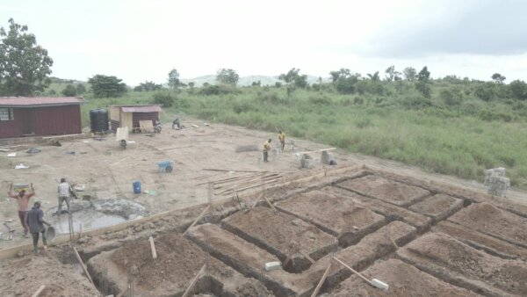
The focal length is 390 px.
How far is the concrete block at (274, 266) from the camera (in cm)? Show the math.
Edges: (264, 267), (281, 264)
True size ≈ 33.0 cm
Size in pixels = √((281 − 264)² + (267 − 264)²) = 17 px
Depth = focal length × true size / size in pixels = 390 × 33.0 / 17 = 757.1 cm
